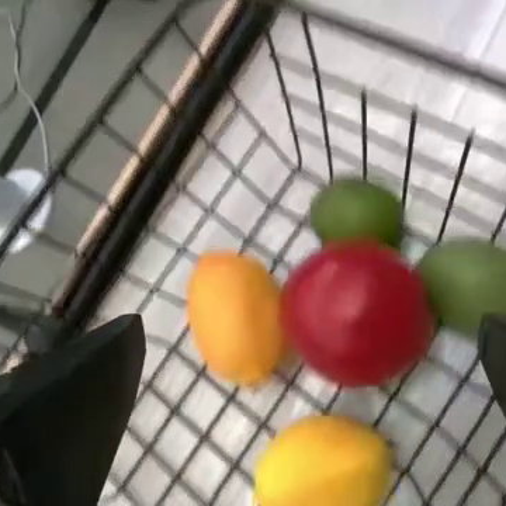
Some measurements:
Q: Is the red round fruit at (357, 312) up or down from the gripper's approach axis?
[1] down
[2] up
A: [1]
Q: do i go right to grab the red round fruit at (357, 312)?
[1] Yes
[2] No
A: [1]
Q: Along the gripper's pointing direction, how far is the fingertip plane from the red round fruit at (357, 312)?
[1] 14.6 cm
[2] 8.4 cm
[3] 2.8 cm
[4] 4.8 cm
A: [2]
